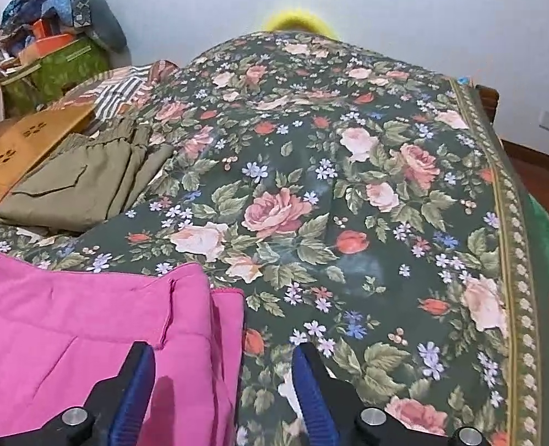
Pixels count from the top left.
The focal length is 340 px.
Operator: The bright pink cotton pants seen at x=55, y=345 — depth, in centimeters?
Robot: Maybe 14.5 centimeters.
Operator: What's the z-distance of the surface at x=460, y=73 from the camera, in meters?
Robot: The camera is 1.256 meters from the surface at x=460, y=73.
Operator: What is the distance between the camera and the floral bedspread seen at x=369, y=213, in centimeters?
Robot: 30.9 centimeters from the camera.
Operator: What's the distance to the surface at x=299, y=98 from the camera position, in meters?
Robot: Its depth is about 0.460 meters.
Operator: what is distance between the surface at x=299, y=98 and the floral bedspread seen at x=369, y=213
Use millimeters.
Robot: About 229 millimeters.
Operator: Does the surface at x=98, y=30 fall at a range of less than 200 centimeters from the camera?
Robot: Yes
